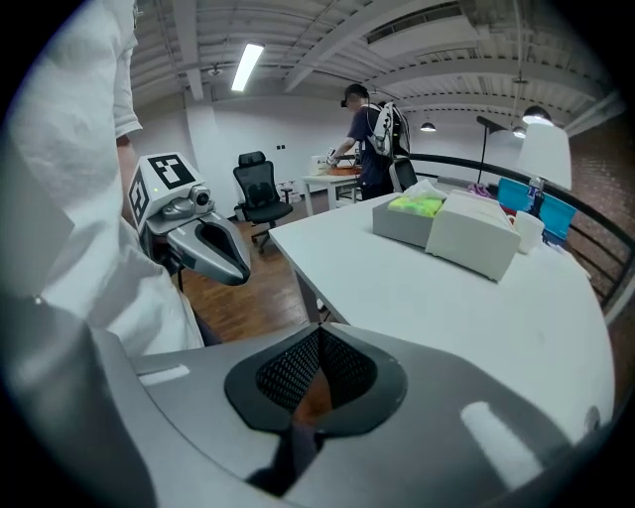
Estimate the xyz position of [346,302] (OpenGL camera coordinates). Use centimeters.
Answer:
(3.5, -6.4, -18.3)

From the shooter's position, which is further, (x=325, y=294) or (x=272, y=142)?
(x=272, y=142)

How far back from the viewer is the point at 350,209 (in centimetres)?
46.7

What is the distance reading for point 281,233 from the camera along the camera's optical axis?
0.38 metres

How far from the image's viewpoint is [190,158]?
215.5cm

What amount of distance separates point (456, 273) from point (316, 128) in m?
4.24

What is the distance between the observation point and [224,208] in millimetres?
2826

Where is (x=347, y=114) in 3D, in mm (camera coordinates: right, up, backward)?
(796, 3785, -3234)

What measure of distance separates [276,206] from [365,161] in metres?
1.17

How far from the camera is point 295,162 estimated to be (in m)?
3.25

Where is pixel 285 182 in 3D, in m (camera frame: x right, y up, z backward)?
(-0.801, 1.661, -3.334)

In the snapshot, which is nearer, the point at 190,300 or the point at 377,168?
the point at 377,168

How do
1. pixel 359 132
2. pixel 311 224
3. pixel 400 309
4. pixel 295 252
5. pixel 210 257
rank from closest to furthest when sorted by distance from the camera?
pixel 210 257 → pixel 400 309 → pixel 295 252 → pixel 311 224 → pixel 359 132

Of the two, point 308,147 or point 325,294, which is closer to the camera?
point 325,294

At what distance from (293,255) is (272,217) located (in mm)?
1439

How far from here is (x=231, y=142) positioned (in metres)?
2.42

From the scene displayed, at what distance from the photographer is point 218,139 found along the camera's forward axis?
2238 millimetres

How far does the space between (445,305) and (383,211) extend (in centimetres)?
19.3

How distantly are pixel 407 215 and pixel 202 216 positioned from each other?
328 mm

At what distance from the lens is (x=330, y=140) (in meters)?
3.38

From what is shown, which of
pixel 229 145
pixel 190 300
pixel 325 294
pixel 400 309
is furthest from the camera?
pixel 229 145

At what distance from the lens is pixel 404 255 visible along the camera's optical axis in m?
0.24

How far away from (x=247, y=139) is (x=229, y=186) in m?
1.07
